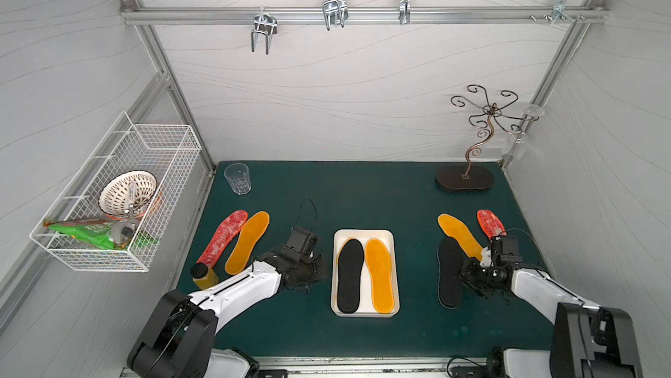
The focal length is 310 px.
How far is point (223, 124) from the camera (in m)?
1.120
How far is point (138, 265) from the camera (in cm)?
59.3
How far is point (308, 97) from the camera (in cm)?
106.6
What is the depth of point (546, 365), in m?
0.523
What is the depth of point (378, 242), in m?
1.012
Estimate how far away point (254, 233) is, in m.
1.031
